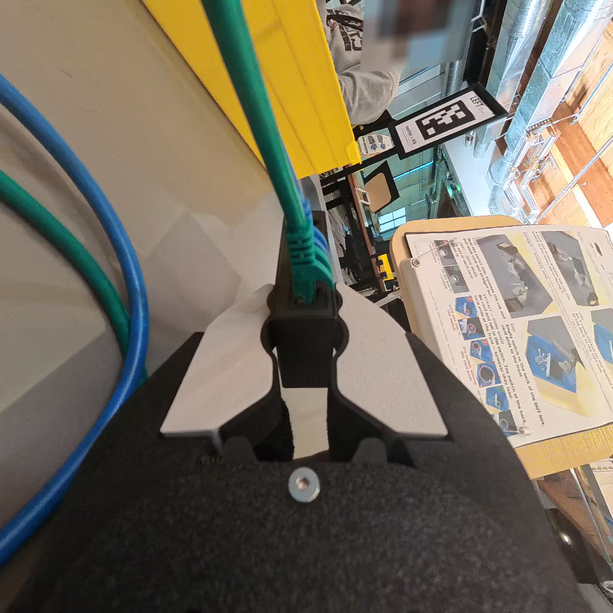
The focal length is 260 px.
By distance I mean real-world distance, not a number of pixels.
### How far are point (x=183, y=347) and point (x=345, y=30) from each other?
138.1cm.

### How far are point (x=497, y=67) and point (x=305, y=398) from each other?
515.4cm.

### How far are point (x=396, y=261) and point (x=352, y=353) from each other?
29.9cm.

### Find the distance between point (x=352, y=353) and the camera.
8.4cm.

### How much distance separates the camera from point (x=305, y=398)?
23.6cm.

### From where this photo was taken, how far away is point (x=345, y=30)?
96.5cm.

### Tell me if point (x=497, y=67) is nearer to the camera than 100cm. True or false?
False.

